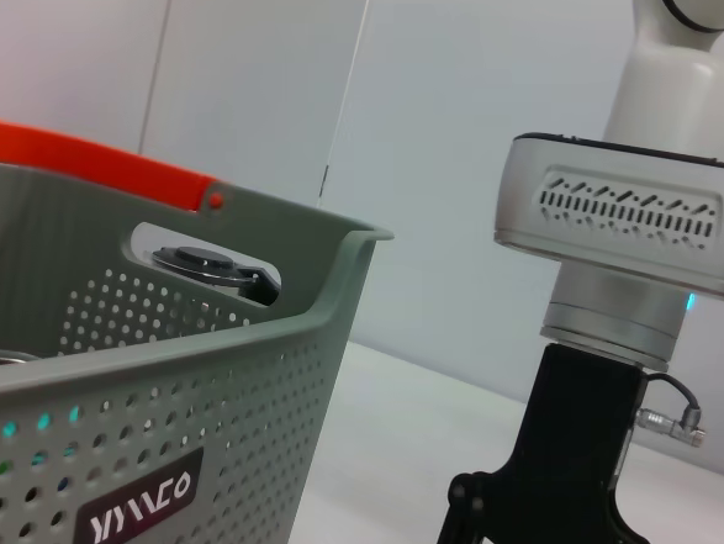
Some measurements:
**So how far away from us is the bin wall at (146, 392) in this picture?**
22.2 centimeters.

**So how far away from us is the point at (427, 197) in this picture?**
93.0 centimeters.

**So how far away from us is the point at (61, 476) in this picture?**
20.0 centimeters.

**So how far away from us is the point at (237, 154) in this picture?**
93.9 centimeters.

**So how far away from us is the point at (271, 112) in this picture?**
92.5 centimeters.

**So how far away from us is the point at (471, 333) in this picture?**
91.3 centimeters.

